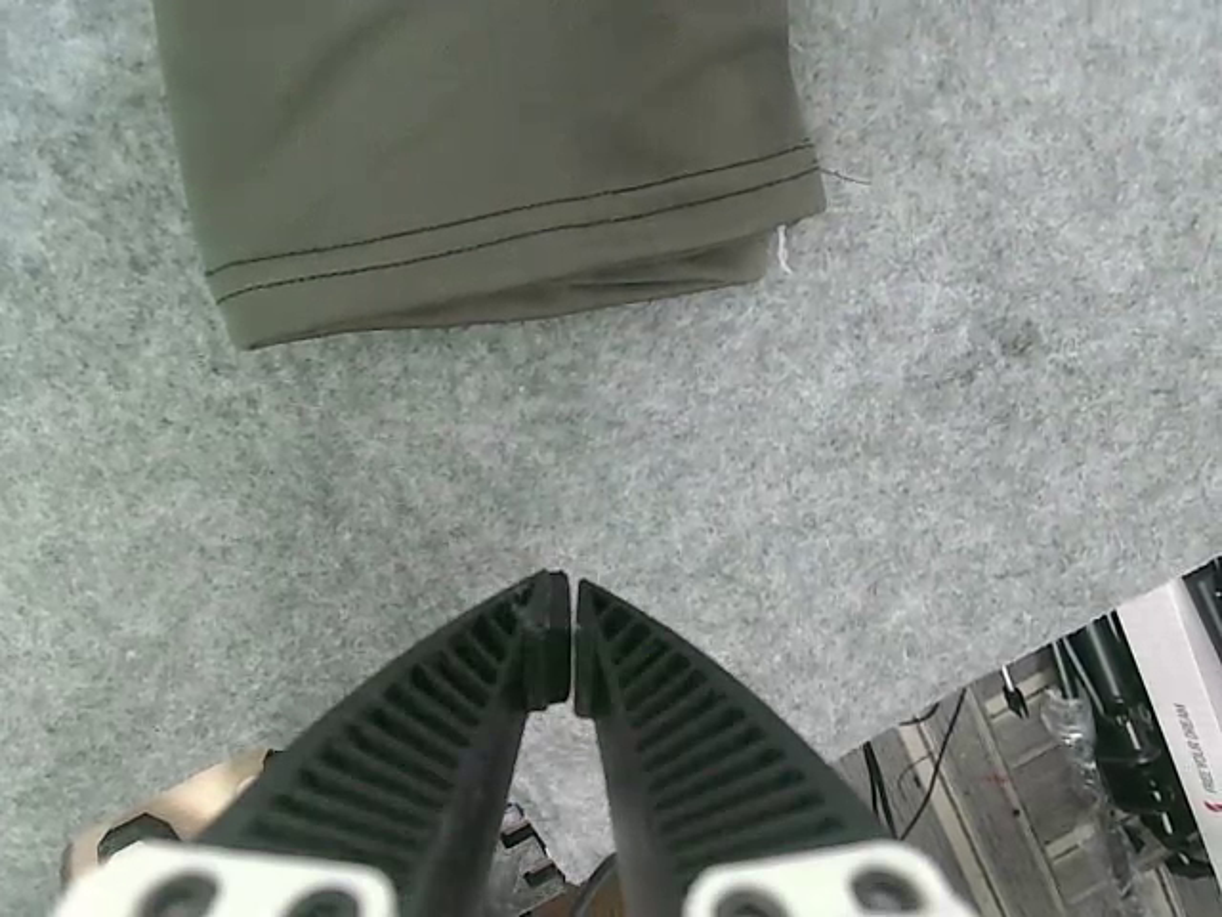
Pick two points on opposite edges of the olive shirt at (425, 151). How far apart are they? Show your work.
Real size: about 15.6 cm
Endpoints: (184, 176), (801, 112)
Size in the image = sqrt((801 - 184)^2 + (176 - 112)^2) = 620 px
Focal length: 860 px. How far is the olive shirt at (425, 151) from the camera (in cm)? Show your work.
Distance = focal length * real size / size in the image = 860 * 15.6 / 620 = 21.6 cm
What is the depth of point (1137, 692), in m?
1.03
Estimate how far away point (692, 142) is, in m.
0.23
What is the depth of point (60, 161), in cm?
22.3
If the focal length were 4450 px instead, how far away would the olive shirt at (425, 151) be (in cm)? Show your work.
Distance = focal length * real size / size in the image = 4450 * 15.6 / 620 = 112.0 cm
